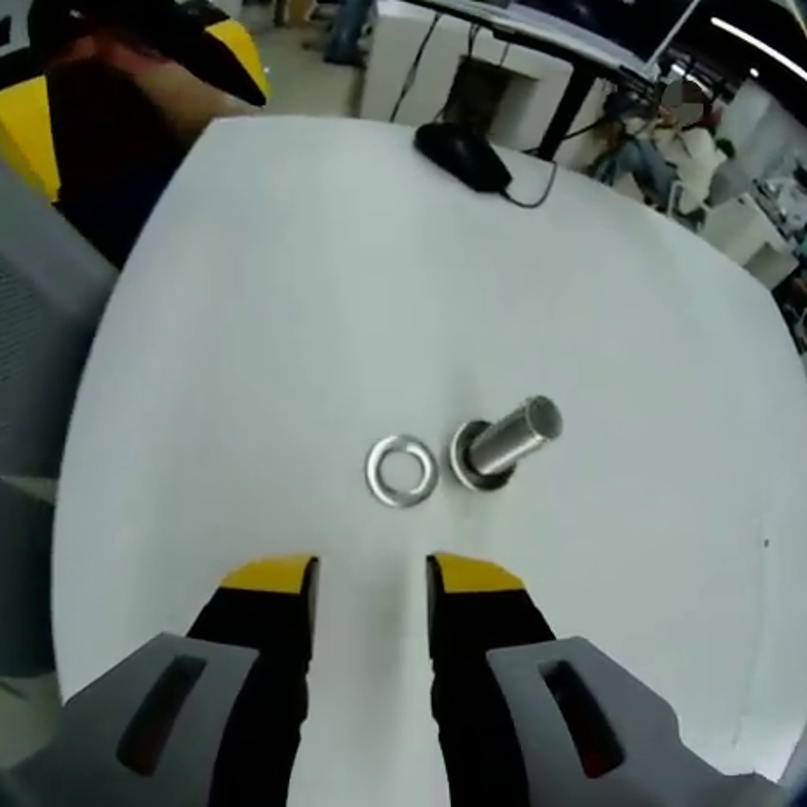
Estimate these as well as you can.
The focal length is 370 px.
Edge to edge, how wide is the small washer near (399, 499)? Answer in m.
0.035
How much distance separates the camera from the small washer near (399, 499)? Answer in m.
0.172
